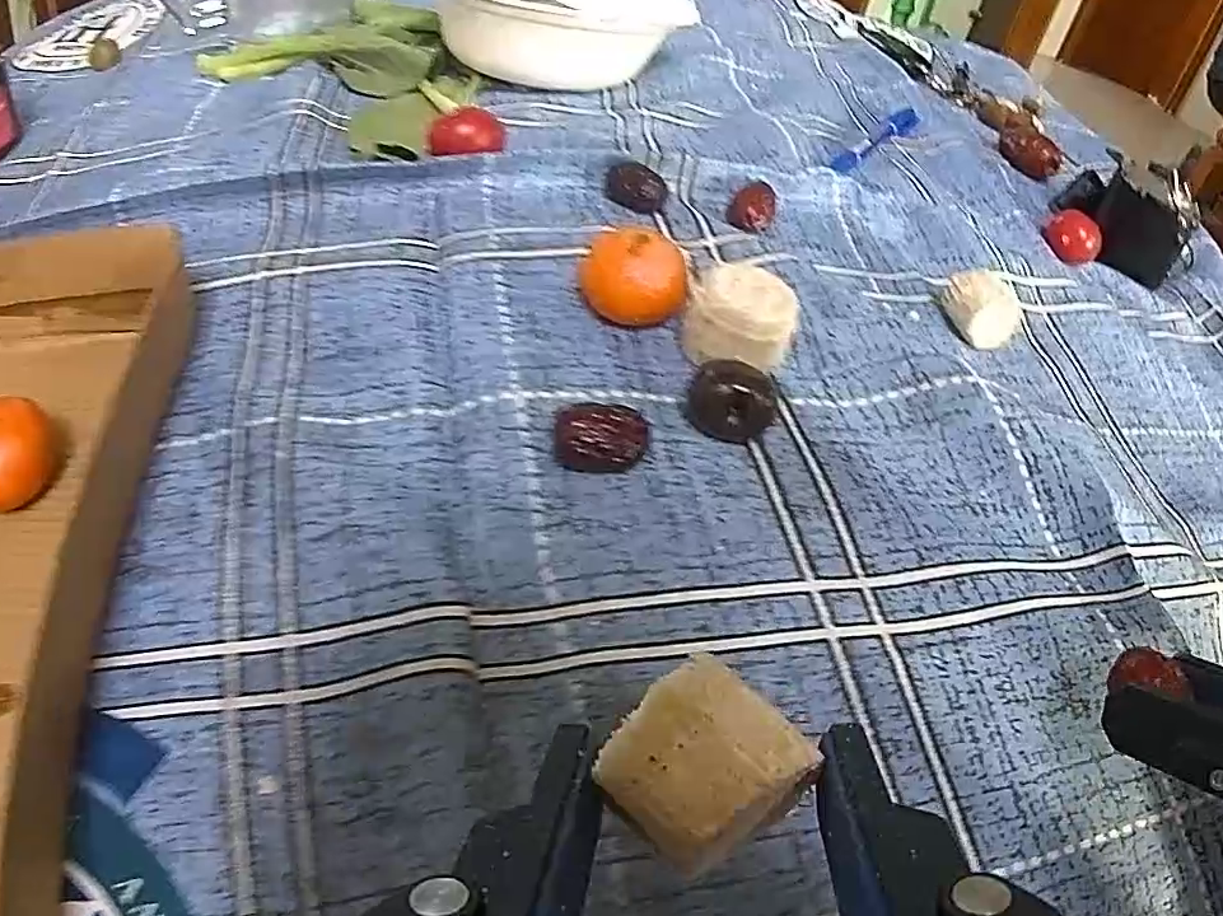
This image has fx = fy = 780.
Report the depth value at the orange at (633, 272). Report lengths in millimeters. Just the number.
237
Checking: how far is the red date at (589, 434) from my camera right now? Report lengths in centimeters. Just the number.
20.8
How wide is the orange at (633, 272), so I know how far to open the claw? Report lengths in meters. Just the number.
0.035
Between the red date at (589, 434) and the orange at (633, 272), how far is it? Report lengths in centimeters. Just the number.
6.3
